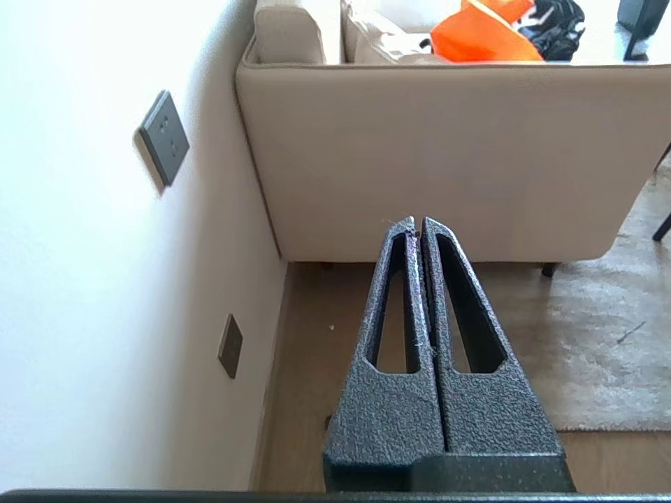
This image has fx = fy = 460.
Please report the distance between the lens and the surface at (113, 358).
About 45.8 cm

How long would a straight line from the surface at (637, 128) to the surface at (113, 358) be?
About 92.6 cm

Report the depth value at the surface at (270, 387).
About 105.1 cm

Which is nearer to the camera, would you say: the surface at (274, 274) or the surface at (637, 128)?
The surface at (637, 128)

